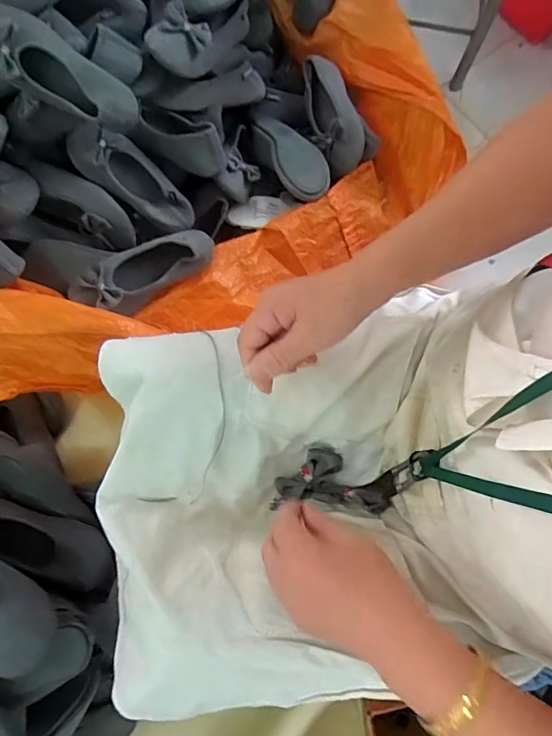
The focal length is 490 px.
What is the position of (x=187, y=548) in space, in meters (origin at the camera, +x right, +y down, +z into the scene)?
(-0.084, 0.170, 0.450)

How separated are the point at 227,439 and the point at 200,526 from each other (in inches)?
3.67

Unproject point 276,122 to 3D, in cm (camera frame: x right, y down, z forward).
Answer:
(0.1, -48.0, 97.2)

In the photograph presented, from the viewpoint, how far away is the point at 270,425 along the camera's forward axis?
0.457m

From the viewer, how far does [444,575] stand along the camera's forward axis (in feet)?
1.336

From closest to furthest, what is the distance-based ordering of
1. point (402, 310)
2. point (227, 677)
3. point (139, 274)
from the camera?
point (227, 677) → point (402, 310) → point (139, 274)

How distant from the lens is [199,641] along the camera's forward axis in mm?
381

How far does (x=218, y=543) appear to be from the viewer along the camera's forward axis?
46.1 cm

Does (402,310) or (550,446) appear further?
(402,310)

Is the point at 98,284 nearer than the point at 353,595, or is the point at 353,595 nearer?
the point at 353,595

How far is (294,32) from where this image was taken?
103.1 centimetres

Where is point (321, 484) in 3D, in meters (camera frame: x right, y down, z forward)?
(0.047, 0.123, 0.510)

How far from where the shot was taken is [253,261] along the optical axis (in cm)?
86.8

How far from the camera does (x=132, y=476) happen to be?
1.574ft

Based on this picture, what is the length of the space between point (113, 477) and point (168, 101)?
0.691 metres

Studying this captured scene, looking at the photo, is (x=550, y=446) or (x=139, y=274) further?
(x=139, y=274)

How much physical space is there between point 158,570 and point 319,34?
1.030 metres

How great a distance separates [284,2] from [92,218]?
2.138 feet

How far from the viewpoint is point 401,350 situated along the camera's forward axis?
1.516ft

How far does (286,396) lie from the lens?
451 millimetres

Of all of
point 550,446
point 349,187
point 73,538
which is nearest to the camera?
point 550,446

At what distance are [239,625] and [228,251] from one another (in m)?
0.622

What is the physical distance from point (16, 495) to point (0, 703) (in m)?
0.274
